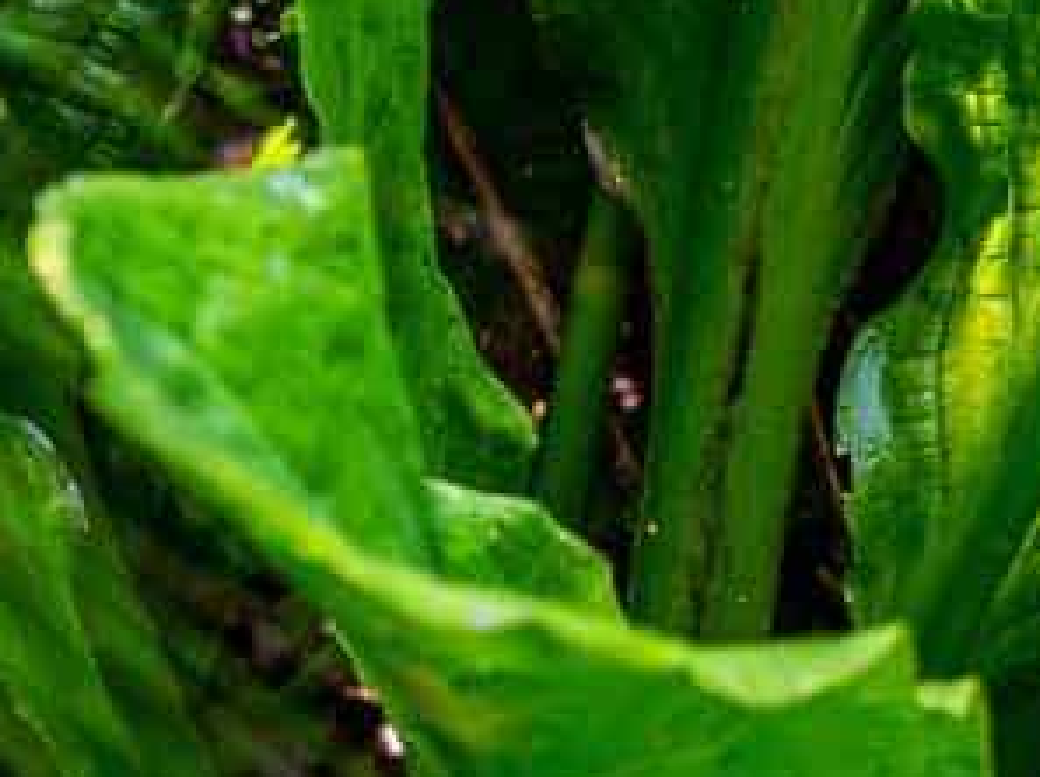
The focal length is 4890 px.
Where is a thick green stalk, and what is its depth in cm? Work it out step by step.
Position in the image: (586, 362)
Opposite edges: (565, 526), (614, 194)
Apparent size = √((614 - 565)² + (526 - 194)²) = 336 px
Actual size ≈ 9.7 cm
Depth = focal length × actual size / apparent size = 4890 × 9.7 / 336 = 141.2 cm
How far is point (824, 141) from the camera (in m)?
1.343
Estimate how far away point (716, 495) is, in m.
1.343
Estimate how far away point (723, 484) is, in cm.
134.2
